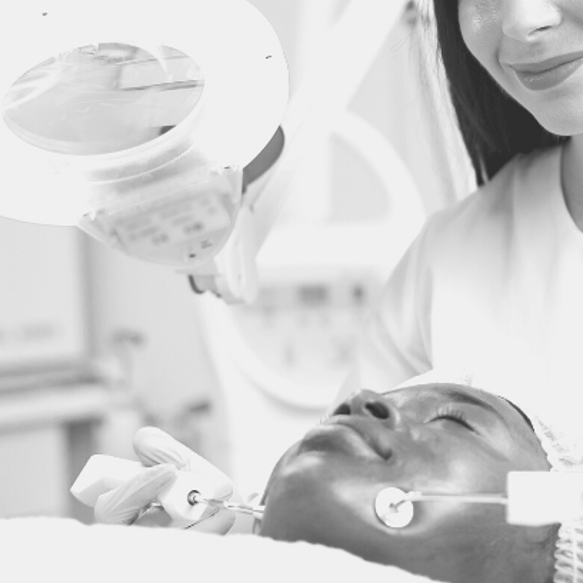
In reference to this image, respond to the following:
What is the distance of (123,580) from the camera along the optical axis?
0.82m

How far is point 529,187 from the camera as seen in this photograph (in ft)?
4.74

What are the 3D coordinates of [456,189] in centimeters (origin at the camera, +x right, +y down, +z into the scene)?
(19, -12, 165)

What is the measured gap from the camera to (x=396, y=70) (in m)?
2.36

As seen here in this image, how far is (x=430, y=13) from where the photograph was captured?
1552 mm

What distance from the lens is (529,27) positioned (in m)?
1.14

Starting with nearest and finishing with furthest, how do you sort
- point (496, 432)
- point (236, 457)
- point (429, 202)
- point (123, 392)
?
point (496, 432) < point (236, 457) < point (429, 202) < point (123, 392)

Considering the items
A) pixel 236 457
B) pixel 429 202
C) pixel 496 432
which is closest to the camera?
pixel 496 432

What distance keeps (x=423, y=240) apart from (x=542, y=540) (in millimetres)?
604

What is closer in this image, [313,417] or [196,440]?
[313,417]

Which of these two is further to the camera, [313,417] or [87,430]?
[87,430]

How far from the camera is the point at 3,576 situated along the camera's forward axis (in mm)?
857

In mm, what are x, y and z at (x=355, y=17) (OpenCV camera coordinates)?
(65, -280, 1455)

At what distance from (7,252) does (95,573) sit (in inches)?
86.8

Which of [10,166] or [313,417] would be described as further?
[313,417]

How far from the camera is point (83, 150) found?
113 centimetres

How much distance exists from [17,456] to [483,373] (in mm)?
1728

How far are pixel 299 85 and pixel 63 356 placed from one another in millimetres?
1700

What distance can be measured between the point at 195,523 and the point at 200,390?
1697 mm

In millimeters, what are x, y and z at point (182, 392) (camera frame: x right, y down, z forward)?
(-211, 195, 2806)

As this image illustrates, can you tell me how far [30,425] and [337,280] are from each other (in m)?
1.22

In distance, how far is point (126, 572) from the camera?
0.82 m

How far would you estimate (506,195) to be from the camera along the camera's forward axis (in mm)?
1471
